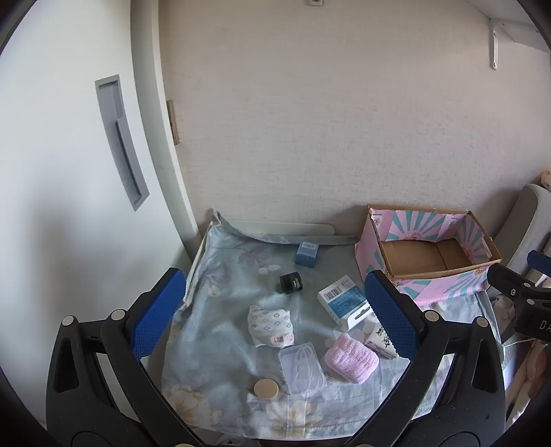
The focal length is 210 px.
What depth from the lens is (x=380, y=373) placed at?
0.241m

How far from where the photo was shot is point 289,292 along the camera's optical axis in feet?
1.245

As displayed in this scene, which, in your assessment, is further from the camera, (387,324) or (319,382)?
(319,382)

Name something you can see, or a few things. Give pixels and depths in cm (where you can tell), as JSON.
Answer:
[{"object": "black jar", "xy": [290, 283]}, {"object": "pink cloth roll", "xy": [351, 358], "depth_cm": 24.7}, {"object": "tan disc", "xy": [266, 389], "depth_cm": 23.1}, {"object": "blue box", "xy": [307, 253]}, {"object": "clear plastic case", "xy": [303, 368]}, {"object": "grey recessed handle", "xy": [121, 141]}]

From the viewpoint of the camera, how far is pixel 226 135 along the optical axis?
375mm

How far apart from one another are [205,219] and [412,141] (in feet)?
1.592

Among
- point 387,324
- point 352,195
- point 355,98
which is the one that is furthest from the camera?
point 352,195

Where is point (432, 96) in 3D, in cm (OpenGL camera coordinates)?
(25.3, 20.8, -22.6)

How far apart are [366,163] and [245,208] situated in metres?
0.283

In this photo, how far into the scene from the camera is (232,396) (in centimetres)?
23.4

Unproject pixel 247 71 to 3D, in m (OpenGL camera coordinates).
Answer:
(-0.049, 0.254, -0.285)

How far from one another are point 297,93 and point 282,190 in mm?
207

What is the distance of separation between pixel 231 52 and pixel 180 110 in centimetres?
14.9

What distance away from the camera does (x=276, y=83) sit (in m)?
0.302

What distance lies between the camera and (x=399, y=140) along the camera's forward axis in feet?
0.994

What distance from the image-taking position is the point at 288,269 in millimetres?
441

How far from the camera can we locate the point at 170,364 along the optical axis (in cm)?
26.4

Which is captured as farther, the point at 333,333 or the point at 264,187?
the point at 264,187
